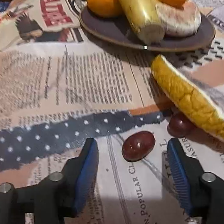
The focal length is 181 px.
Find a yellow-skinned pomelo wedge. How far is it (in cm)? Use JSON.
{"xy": [195, 101], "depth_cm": 13.0}
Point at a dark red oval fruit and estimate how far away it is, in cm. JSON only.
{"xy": [138, 150], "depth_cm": 12.9}
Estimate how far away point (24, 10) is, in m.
0.258
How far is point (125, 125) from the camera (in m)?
0.150
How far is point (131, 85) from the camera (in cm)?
17.8
